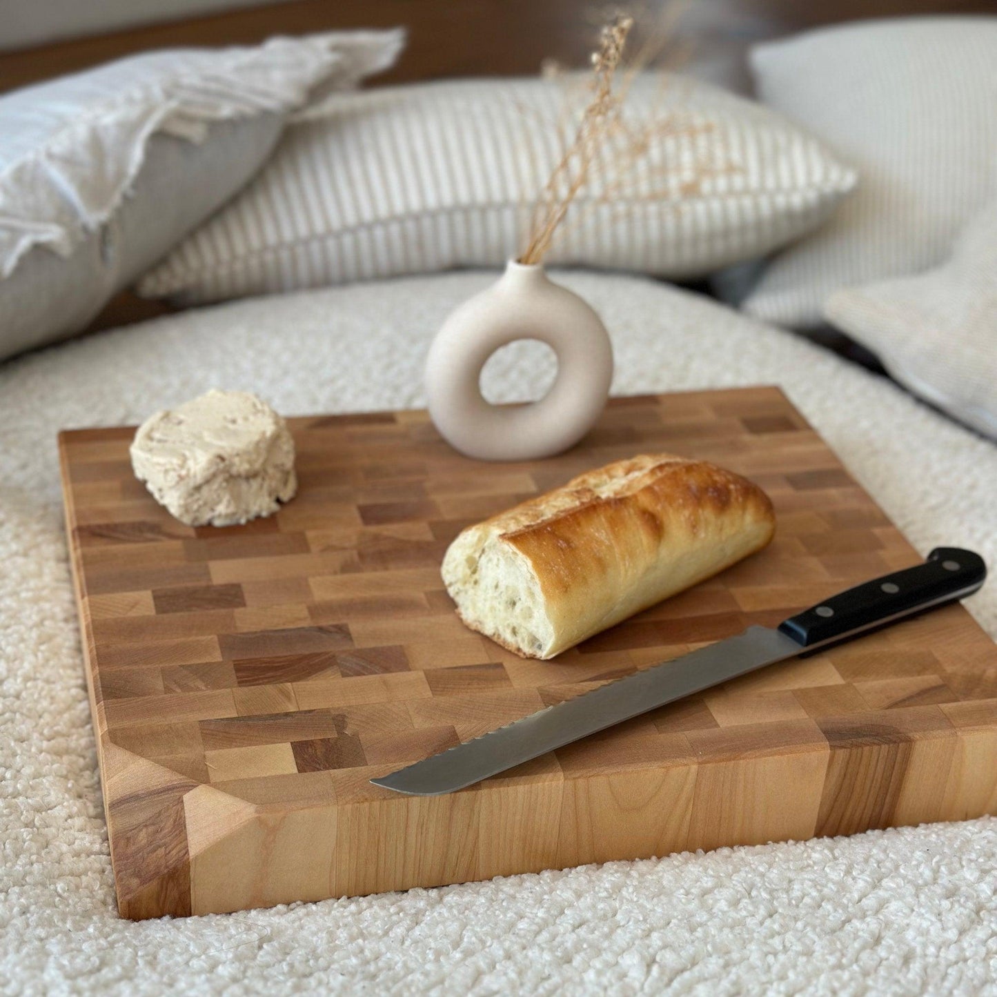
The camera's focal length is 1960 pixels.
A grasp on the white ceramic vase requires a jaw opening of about 11cm.
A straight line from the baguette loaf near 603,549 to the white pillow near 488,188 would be 50cm long.
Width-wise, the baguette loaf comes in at 7cm.
